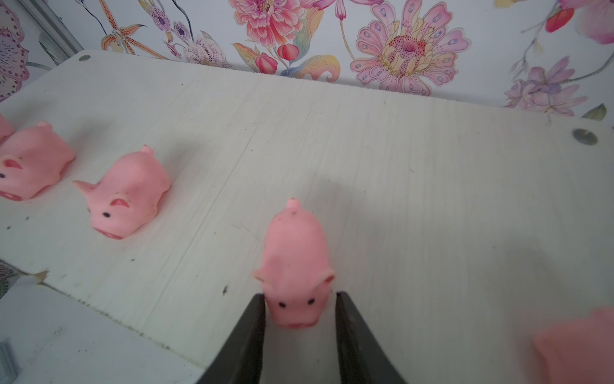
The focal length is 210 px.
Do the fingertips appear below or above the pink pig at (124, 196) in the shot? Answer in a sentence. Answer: The fingertips appear below the pink pig at (124, 196) in the shot.
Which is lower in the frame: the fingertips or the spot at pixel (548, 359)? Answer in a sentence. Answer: The spot at pixel (548, 359) is lower in the frame.
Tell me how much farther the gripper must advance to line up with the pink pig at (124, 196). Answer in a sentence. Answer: The forward distance from the fingertips along the gripper's axis to the pink pig at (124, 196) is 3.0 centimeters.
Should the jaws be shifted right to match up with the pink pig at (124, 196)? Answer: Nope.
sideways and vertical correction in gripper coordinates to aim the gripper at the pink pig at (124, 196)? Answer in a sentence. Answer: In the tool frame, pointing the fingers straight at the pink pig at (124, 196) calls for a shift of 8.8 centimeters to the left and 3.5 centimeters up.
